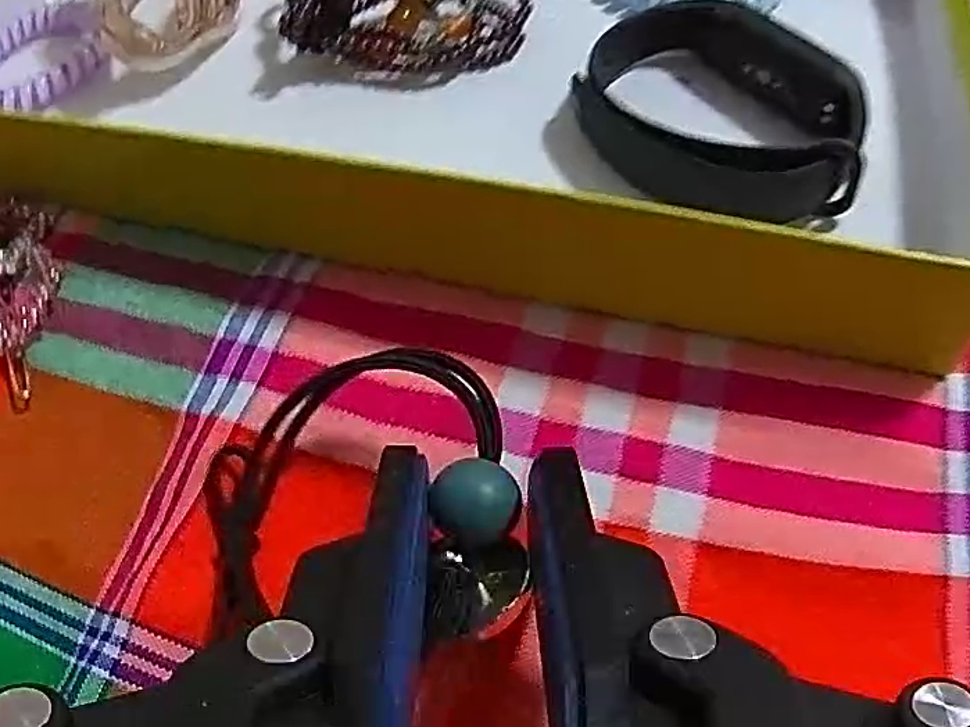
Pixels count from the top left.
Prompt: farther from camera: the teal bead or the tray? Tell me briefly.
Response: The farther one is the tray.

Prompt: The tray seen at 472,178 is how far from the teal bead seen at 472,497? Round it. Tell me briefly.
Response: I'd say 0.05 m.

